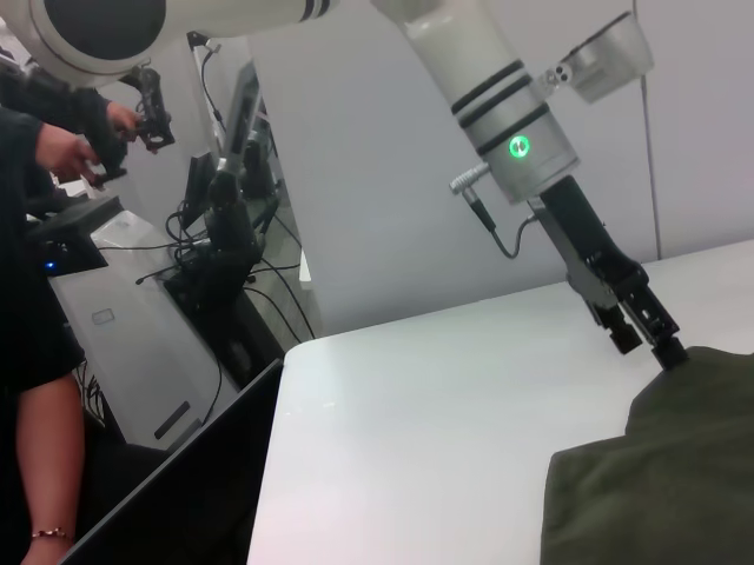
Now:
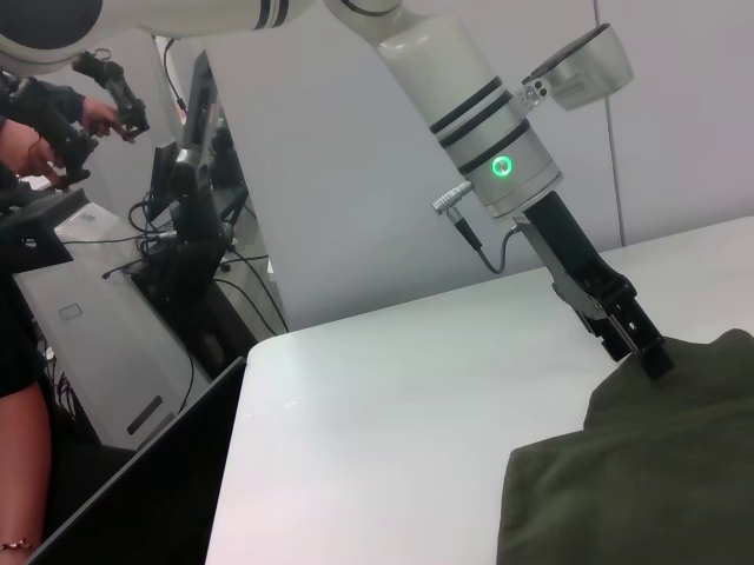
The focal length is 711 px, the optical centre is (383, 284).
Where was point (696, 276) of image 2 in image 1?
[736, 288]
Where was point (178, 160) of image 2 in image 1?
[218, 168]
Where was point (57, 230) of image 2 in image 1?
[93, 236]
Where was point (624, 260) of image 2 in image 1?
[659, 272]
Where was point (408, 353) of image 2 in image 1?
[444, 358]
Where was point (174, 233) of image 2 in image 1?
[208, 241]
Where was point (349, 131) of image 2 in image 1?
[389, 139]
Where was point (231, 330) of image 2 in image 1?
[258, 338]
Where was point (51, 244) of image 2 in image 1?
[87, 249]
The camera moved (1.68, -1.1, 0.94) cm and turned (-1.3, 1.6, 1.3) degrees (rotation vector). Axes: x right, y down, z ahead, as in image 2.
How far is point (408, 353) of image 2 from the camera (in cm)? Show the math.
In image 1: (444, 358)
Lens distortion: small
Without the rotation = (444, 358) rotated by (1.3, -1.6, -1.3) degrees = (425, 340)
Disparity in x = 425 - 408 = 17 px
Pixels from centre = 425 - 383 = 42 px
Depth = (focal length × move right - pixels from centre × move ahead) / disparity = (711 × 1.68 - 42 × 0.94) / 17 = (1194.48 - 39.48) / 17 = 1155 / 17 = 67.9 cm
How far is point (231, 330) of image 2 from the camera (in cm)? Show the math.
In image 1: (258, 338)
Lens distortion: small
Without the rotation = (258, 338) rotated by (1.3, -1.6, -1.3) degrees = (239, 325)
Disparity in x = 239 - 231 = 8 px, too small to triangulate
Depth by eye ≈ 168.3 cm
